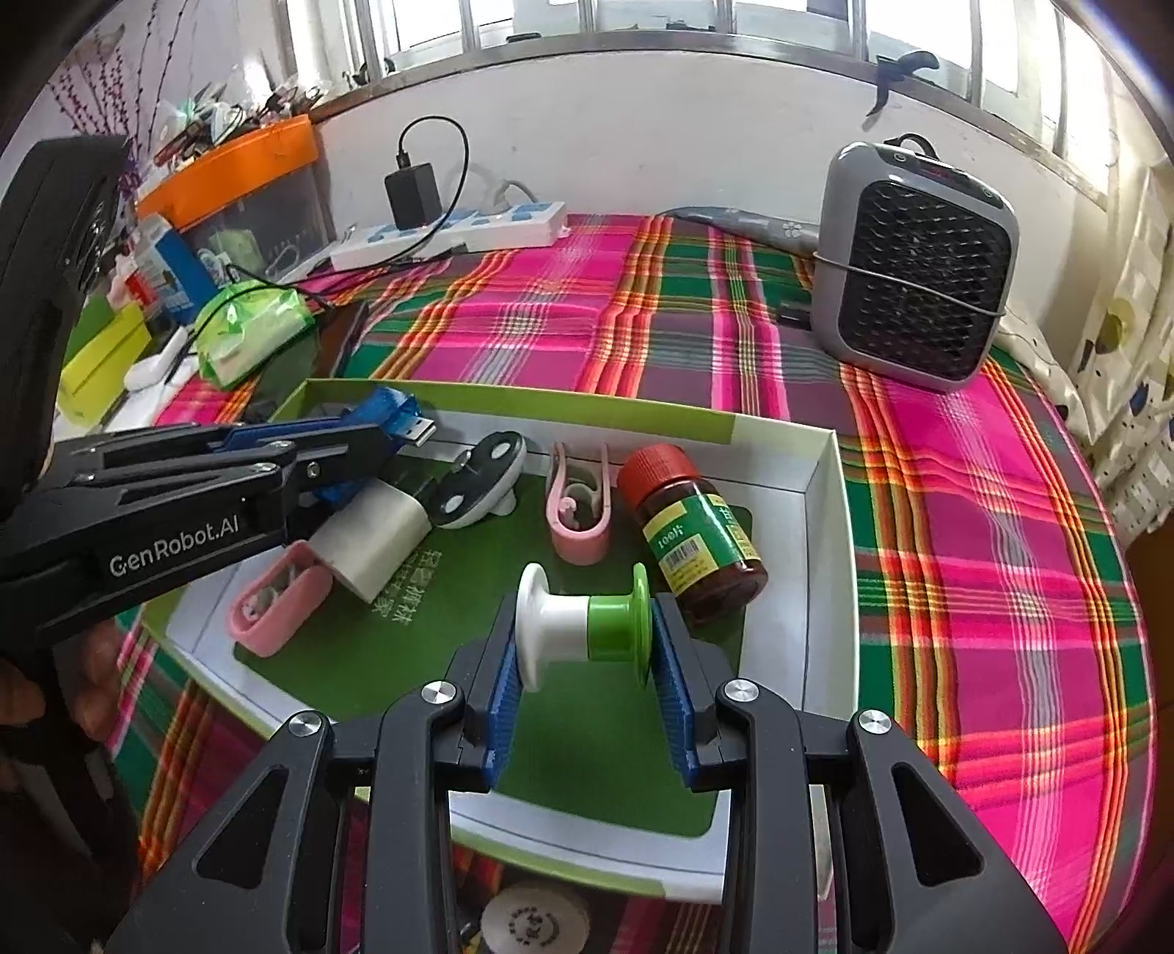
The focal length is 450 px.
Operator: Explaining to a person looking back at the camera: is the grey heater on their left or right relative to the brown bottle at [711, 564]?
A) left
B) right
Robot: A
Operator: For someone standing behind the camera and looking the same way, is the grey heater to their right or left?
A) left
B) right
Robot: B
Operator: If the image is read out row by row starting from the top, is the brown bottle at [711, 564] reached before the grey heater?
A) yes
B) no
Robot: B
